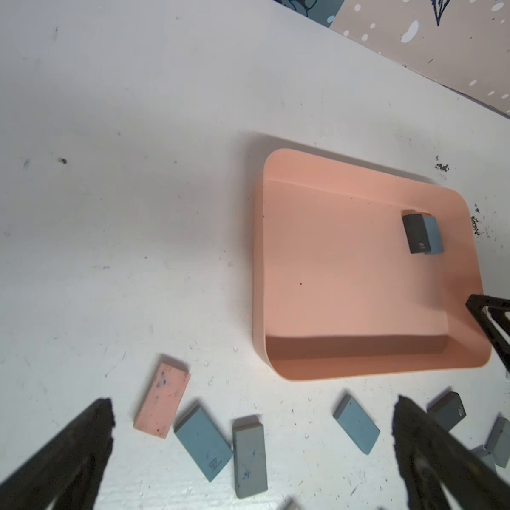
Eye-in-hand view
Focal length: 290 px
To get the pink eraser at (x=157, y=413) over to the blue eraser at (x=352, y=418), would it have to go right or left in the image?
right
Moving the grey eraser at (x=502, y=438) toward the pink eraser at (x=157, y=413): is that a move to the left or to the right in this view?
left
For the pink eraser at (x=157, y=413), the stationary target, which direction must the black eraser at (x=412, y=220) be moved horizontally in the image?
left
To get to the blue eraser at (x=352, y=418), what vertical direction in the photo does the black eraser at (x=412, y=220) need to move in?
down
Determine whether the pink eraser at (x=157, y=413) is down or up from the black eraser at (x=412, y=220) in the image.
down
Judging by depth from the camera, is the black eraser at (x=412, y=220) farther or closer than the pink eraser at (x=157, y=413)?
farther
